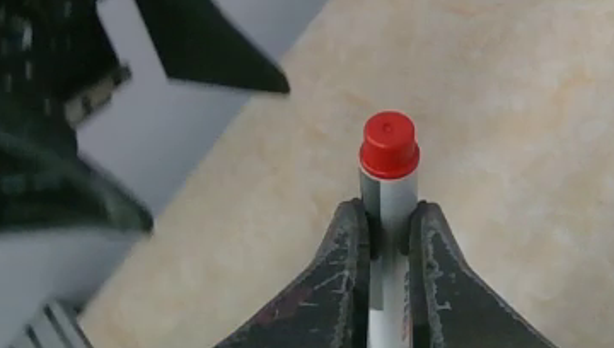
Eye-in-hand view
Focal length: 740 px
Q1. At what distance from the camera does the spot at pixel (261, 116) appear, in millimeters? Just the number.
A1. 870

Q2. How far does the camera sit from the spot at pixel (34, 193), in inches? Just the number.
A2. 11.4

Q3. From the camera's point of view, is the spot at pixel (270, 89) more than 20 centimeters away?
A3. yes

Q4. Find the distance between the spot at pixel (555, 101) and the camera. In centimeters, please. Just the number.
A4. 63.5

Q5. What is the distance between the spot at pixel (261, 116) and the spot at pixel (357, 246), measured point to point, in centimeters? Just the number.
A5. 76.2

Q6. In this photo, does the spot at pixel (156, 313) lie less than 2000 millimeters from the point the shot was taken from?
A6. yes

